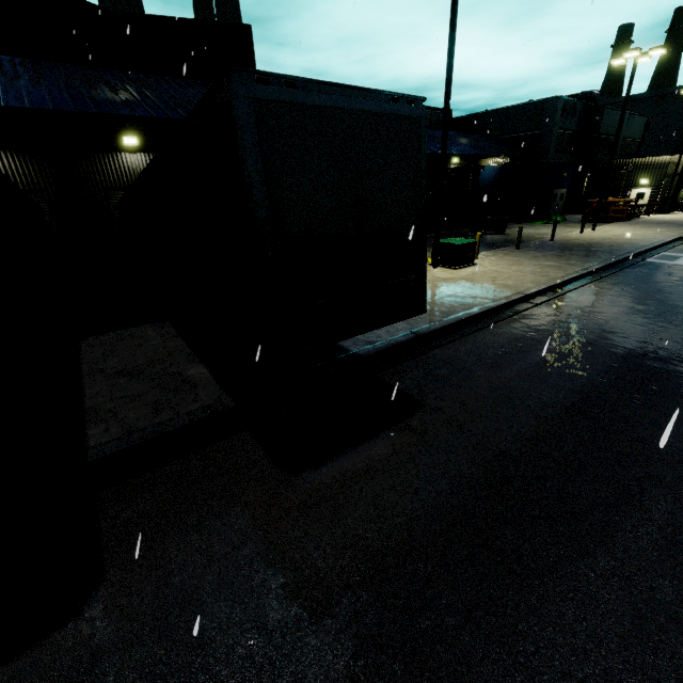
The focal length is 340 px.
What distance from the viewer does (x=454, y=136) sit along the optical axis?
105ft

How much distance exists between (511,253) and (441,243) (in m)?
5.08

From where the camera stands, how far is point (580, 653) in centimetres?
285

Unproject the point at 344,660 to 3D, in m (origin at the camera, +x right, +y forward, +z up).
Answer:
(0.02, 2.86, -2.67)

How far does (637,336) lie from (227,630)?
1028cm

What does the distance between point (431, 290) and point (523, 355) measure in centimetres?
467

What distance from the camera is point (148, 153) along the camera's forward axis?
49.8ft

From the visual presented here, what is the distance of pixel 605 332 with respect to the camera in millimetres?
8742

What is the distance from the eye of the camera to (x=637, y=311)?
10047 mm

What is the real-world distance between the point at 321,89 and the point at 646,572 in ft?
19.5

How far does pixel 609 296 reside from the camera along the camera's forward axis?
11.4m

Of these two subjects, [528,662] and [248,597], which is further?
[248,597]

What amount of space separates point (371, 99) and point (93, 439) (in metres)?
6.06

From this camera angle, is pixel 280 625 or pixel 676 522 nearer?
pixel 280 625

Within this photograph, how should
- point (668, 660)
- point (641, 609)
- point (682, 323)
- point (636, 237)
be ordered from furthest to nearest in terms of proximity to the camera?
1. point (636, 237)
2. point (682, 323)
3. point (641, 609)
4. point (668, 660)

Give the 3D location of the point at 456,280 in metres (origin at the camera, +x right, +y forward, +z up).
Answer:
(4.36, 12.98, 2.33)

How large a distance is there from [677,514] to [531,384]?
2908 millimetres

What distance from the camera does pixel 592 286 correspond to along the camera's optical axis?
41.0ft

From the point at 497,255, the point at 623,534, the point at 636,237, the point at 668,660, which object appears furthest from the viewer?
the point at 636,237

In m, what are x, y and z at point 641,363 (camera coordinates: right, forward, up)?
(6.36, 7.23, -0.46)

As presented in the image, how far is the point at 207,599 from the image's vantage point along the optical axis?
3330 millimetres

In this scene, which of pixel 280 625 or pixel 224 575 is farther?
pixel 224 575

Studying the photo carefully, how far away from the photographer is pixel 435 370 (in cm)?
725
